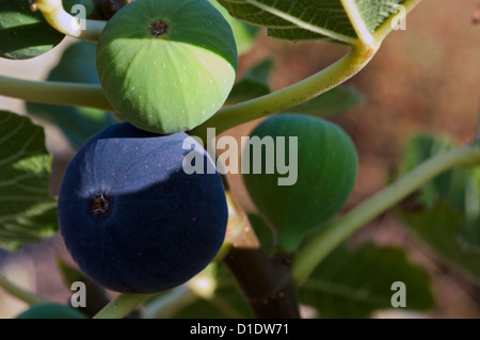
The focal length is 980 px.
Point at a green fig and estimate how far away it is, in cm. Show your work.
Pixel: (306, 178)
Opposite edges: (286, 251), (309, 116)
Apparent size = √((309 - 286)² + (251 - 116)²) = 137 px
Real size ≈ 4.8 cm
Depth = focal length · real size / apparent size = 980 · 4.8 / 137 = 34.3 cm
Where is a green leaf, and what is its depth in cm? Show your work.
Pixel: (365, 282)
Opposite edges: (300, 288), (428, 277)
Apparent size = √((428 - 300)² + (288 - 277)²) = 128 px
Real size ≈ 5.7 cm
Depth = focal length · real size / apparent size = 980 · 5.7 / 128 = 43.6 cm
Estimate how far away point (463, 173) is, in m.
0.481
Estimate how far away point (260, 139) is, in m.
0.338
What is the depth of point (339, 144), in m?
0.349
